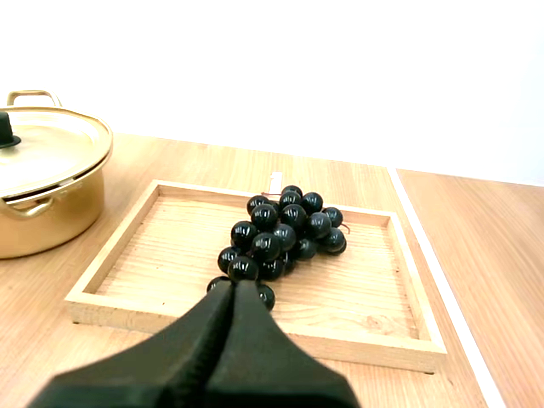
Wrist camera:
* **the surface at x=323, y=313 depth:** 25 centimeters.
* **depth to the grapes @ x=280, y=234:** 24 centimeters.
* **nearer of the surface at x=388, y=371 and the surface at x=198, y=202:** The surface at x=388, y=371.
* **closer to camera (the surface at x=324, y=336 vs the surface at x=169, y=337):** The surface at x=169, y=337.
